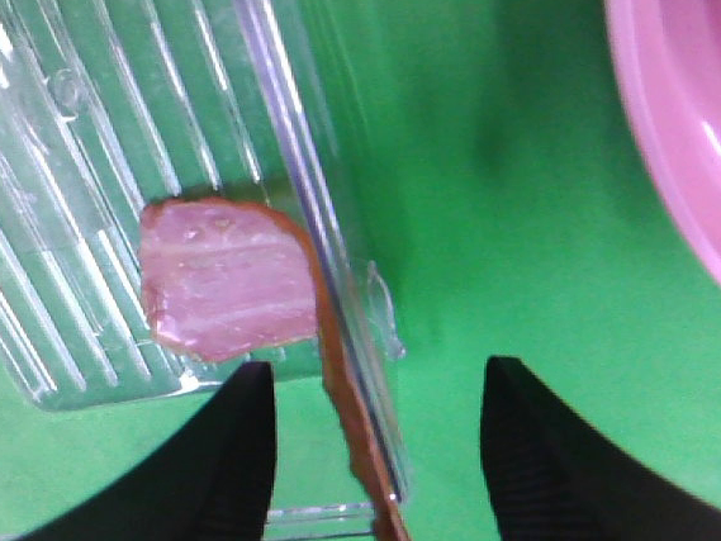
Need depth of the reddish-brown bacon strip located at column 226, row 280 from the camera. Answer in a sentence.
The reddish-brown bacon strip located at column 226, row 280 lies at roughly 6.7 inches from the camera.
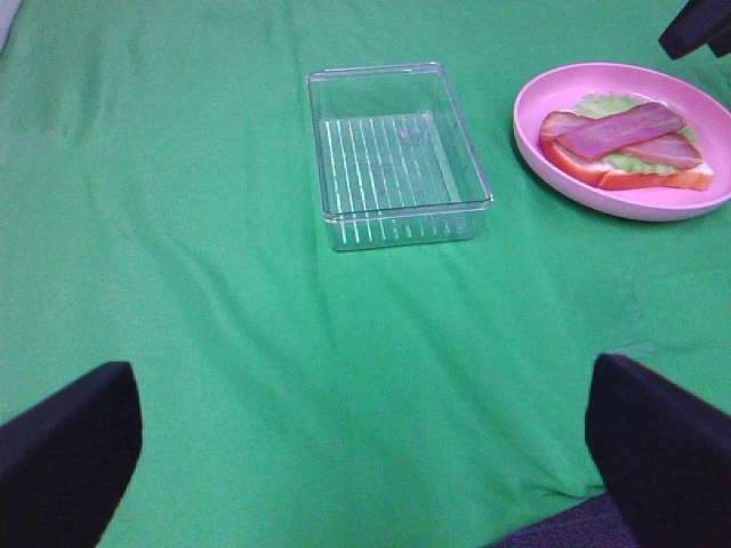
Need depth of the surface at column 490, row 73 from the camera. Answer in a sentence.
The surface at column 490, row 73 lies at roughly 24.6 inches from the camera.
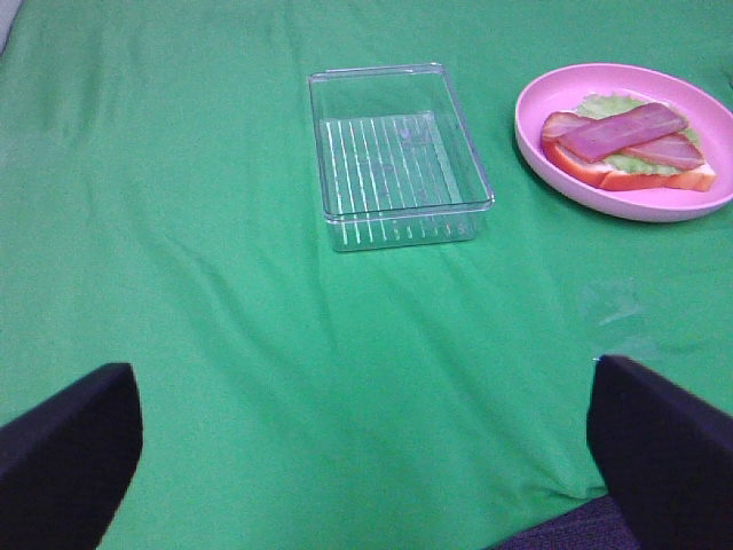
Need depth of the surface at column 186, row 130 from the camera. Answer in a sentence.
The surface at column 186, row 130 lies at roughly 22.0 inches from the camera.
